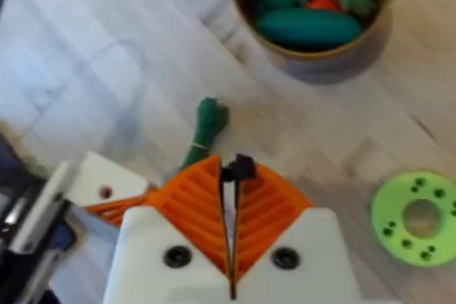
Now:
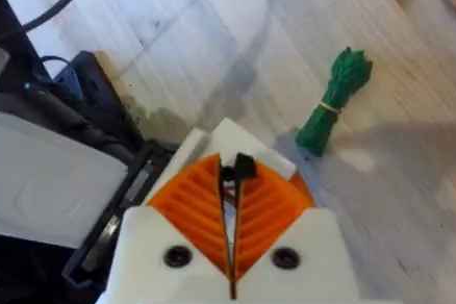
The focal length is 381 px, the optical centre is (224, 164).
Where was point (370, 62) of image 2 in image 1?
[226, 108]
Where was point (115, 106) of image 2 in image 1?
[16, 167]
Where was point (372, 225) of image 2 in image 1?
hidden
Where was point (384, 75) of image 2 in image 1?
[239, 118]
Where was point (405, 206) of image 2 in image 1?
hidden
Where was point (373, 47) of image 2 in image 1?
[226, 96]
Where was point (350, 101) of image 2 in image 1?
[216, 139]
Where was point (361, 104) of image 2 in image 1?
[224, 141]
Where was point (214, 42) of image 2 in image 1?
[102, 102]
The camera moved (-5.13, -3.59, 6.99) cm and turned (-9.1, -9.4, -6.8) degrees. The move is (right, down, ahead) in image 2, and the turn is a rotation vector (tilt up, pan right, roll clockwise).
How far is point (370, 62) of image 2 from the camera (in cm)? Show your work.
In image 1: (226, 108)
Lens distortion: small
Corrected for the turn = (226, 108) rotated by (9.1, 9.4, 6.8) degrees = (301, 47)
Disparity in x = 301 − 370 = -69 px
Pixels from centre = 301 − 224 = 77 px
Depth = (focal length × move right − pixels from centre × move ahead) / disparity = (381 × (-5.13) − 77 × 6.99) / (-69) = (-1954.53 − 538.23) / (-69) = -2492.76 / (-69) = 36.1 cm
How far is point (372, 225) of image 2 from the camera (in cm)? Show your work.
In image 1: hidden, so can't triangulate
Depth by eye ≈ 36.5 cm
